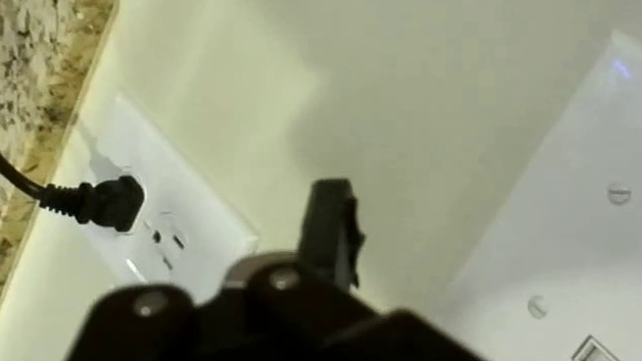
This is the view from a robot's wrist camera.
<question>By what amount is the plate near x=557, y=184 deeper than the spot at pixel x=146, y=344? Measure in centimeters.</question>
<answer>approx. 12.7 cm</answer>
<question>I need to know if the spot at pixel x=452, y=317 is closer than 37 cm to the camera.</question>
<answer>yes</answer>
<question>Need depth of the spot at pixel x=292, y=211 from the camera. Measure in centimeters.</question>
<answer>approx. 31.4 cm</answer>
<question>Could you check if the spot at pixel x=319, y=48 is closer to the camera than 10 cm?</question>
<answer>no</answer>
<question>Assess if the spot at pixel x=22, y=255 is at a larger distance from the camera than the spot at pixel x=513, y=169.</question>
<answer>yes</answer>
